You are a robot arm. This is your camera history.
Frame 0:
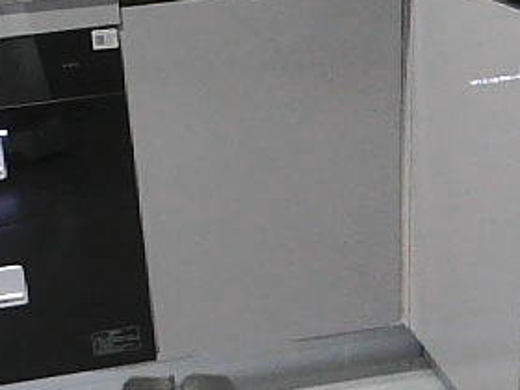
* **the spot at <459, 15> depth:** 1.35 m
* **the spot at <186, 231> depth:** 1.60 m
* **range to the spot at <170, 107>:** 1.51 m
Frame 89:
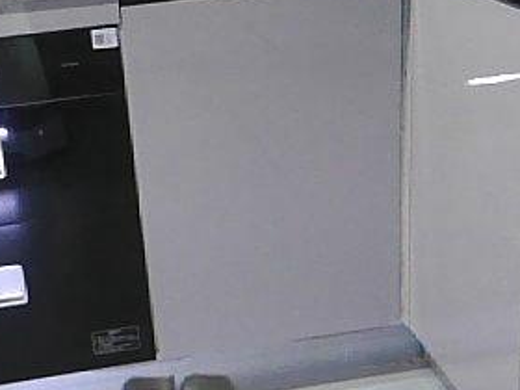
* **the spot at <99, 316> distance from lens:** 1.63 m
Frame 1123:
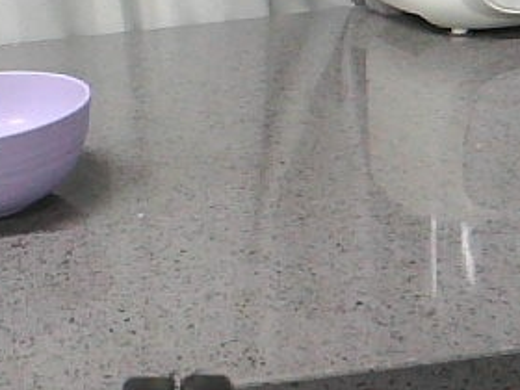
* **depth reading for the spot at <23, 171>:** 0.46 m
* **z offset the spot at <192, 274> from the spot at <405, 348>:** 0.06 m
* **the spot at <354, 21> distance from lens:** 0.90 m
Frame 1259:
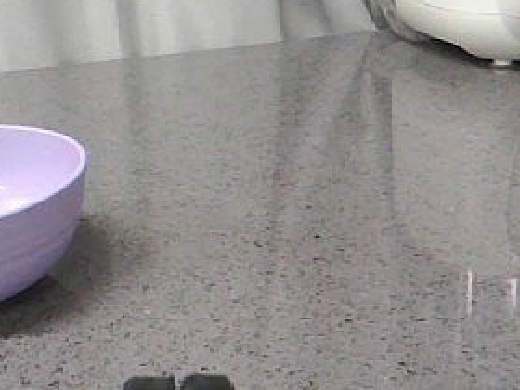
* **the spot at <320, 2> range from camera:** 0.87 m
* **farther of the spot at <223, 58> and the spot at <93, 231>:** The spot at <223, 58>
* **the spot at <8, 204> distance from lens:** 0.45 m
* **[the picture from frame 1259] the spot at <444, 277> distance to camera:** 0.42 m
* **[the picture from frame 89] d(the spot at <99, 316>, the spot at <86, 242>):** 0.15 m
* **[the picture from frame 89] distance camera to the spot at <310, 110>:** 1.57 m
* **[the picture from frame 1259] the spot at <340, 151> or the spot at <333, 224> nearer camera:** The spot at <333, 224>
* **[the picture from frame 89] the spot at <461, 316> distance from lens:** 1.48 m
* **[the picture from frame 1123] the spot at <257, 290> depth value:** 0.41 m
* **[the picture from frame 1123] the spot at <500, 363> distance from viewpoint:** 0.36 m
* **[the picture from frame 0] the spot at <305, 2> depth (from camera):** 1.50 m
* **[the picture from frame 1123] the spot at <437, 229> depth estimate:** 0.46 m
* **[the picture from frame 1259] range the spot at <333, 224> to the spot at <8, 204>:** 0.16 m
